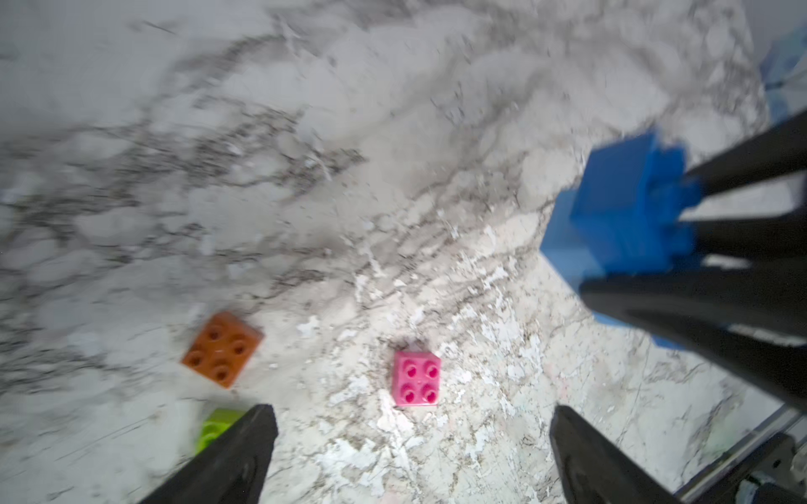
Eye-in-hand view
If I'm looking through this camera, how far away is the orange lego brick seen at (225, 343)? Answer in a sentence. Relative to the camera, the orange lego brick seen at (225, 343) sits at a depth of 17.2 centimetres.
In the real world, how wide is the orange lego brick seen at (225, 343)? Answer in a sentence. The width across the orange lego brick seen at (225, 343) works out to 3.2 centimetres.
